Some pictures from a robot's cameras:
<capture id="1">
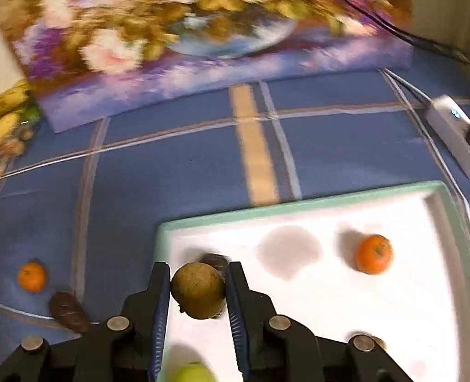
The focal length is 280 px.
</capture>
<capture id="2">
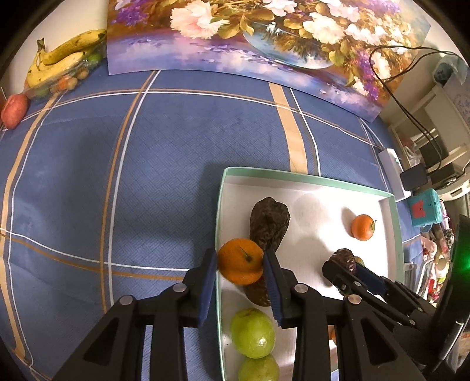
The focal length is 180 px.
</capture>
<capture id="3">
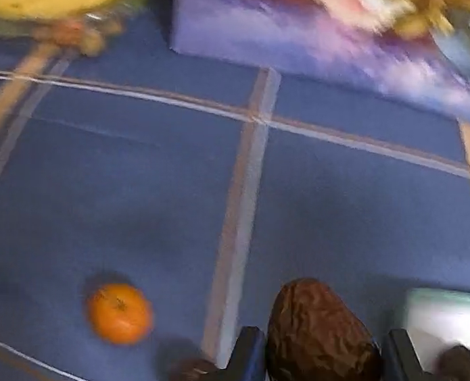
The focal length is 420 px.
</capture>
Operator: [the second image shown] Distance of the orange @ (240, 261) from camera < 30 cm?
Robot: yes
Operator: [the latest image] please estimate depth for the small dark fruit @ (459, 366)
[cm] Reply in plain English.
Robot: 20.7 cm, roughly.
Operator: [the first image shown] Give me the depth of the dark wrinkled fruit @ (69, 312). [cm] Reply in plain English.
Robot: Approximately 22.0 cm.
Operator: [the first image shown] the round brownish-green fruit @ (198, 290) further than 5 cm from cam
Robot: yes
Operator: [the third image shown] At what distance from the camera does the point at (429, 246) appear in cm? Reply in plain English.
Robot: That's 28.0 cm.
